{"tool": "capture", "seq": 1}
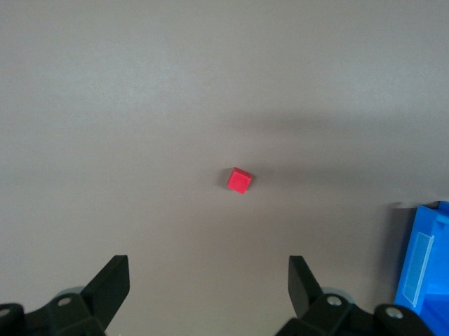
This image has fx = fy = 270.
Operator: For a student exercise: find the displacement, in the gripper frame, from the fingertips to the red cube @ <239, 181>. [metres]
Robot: 0.033 to the right / 0.012 up / 0.360 forward
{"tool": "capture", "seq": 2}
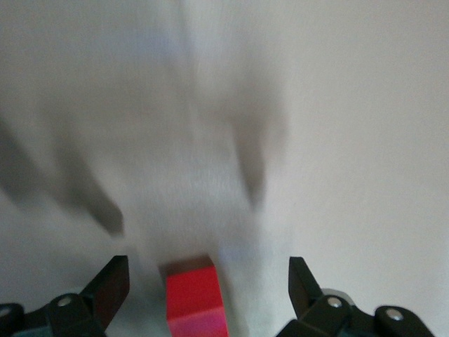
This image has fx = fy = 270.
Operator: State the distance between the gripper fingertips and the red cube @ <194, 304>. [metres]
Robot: 0.018
